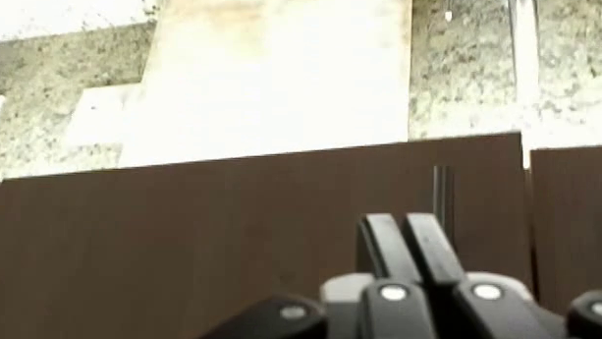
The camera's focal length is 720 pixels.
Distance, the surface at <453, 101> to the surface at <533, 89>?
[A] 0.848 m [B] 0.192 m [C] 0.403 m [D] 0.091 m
B
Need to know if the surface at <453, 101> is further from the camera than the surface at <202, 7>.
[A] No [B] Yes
A
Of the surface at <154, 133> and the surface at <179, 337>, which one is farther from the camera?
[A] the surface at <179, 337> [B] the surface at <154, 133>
B
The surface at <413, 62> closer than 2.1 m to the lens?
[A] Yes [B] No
A
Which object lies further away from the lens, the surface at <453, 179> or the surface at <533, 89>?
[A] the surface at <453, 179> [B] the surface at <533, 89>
B
